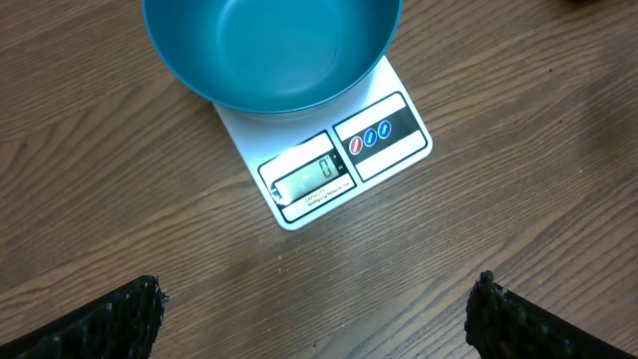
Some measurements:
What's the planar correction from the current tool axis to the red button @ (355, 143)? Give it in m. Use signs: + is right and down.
0.030, 0.021
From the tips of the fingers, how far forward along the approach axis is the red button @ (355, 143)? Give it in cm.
19.2
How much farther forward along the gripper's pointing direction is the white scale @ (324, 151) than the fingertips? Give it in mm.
187
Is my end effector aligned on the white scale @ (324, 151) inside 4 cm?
yes
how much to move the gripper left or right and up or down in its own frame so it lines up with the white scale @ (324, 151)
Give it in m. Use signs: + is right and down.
0.004, 0.027
